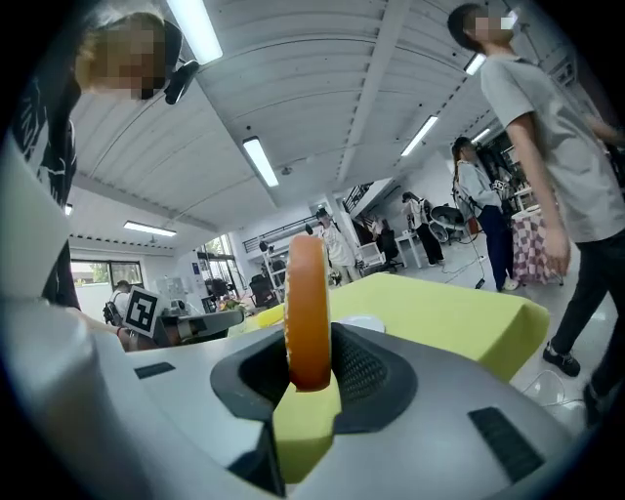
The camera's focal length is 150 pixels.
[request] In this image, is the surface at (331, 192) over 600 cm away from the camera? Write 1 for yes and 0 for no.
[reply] 0
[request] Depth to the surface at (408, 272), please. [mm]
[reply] about 2882 mm
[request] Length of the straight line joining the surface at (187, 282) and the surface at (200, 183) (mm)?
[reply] about 3630 mm
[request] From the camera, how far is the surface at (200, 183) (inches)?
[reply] about 83.2 in
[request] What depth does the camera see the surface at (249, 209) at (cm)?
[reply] about 379.1 cm
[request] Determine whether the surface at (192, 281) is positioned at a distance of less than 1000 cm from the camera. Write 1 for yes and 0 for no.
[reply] 1
